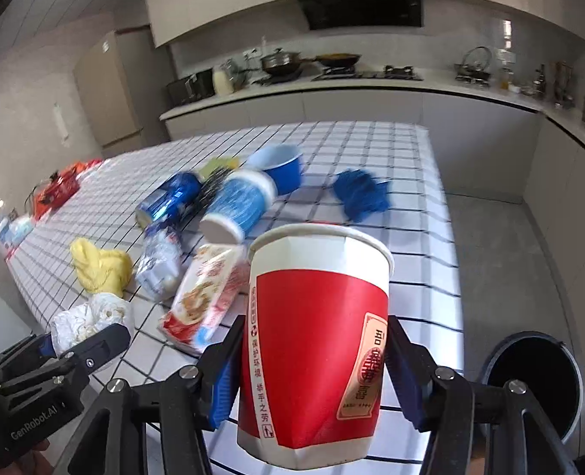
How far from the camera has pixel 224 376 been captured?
76mm

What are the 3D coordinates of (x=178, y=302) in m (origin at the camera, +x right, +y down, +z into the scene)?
(-0.104, 0.057, 0.216)

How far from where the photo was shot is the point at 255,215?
0.963 feet

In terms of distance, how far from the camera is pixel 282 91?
1.56m

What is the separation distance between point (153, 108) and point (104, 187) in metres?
1.77

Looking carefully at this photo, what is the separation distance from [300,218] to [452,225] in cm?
146.0

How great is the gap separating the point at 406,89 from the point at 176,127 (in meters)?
1.81

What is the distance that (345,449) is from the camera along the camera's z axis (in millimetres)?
64

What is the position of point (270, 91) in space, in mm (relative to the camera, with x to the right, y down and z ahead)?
(-162, -980, 1579)

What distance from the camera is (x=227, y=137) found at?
2.139 ft

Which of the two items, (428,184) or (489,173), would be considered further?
(489,173)

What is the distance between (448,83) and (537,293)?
4.328ft

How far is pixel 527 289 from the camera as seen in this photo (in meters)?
0.95

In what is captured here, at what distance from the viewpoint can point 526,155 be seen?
1.17 metres

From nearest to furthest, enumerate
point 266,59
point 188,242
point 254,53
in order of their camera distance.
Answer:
1. point 188,242
2. point 266,59
3. point 254,53

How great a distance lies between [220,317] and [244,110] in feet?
5.98

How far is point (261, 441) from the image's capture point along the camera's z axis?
64 mm

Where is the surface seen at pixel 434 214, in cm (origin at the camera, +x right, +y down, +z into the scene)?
(16.9, -2.9, 28.4)

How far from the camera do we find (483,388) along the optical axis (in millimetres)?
58

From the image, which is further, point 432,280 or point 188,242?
point 188,242

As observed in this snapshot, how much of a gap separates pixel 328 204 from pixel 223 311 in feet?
0.62

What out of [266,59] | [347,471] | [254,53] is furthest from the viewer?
[254,53]

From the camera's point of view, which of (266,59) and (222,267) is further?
(266,59)
